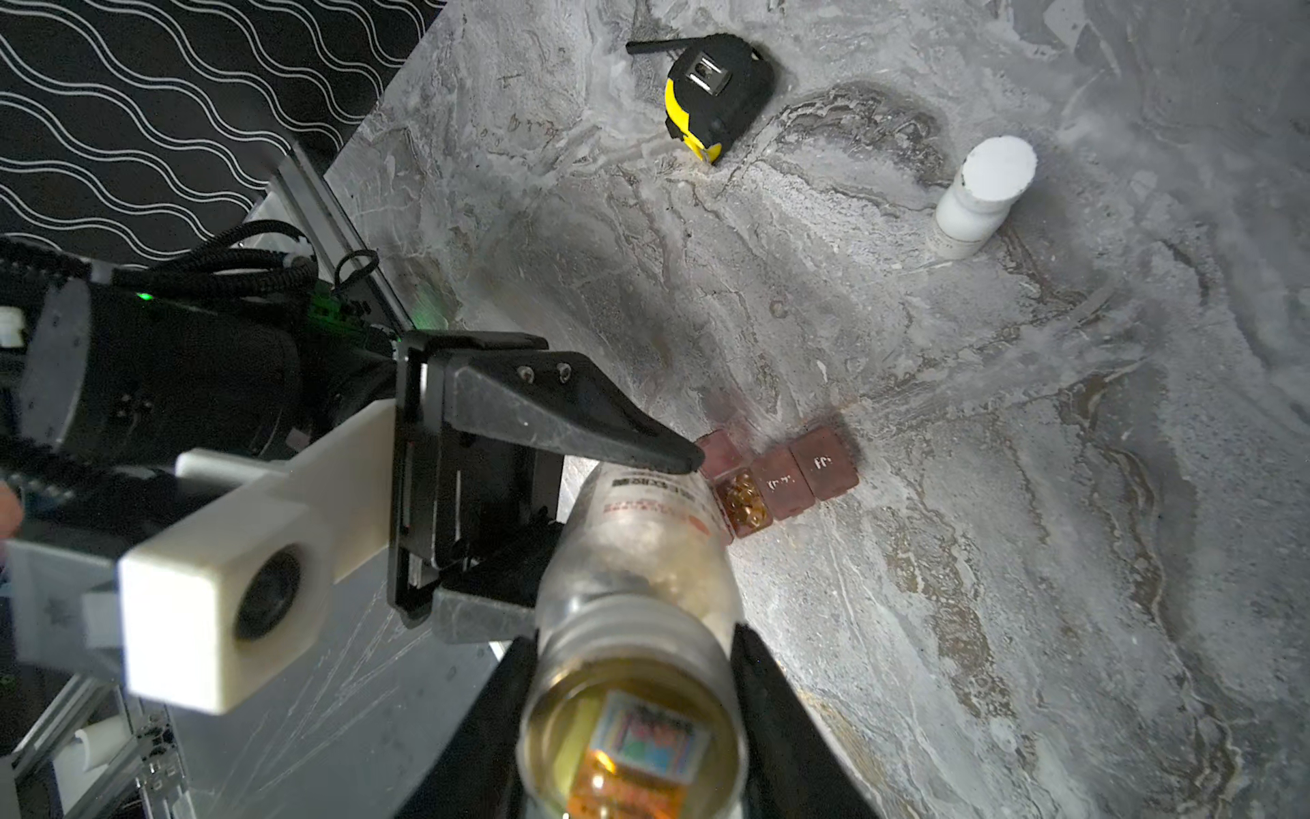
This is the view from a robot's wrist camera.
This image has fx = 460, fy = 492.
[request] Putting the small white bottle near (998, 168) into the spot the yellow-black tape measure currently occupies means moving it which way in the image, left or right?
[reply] left
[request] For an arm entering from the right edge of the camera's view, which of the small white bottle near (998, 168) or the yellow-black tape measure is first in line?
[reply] the small white bottle
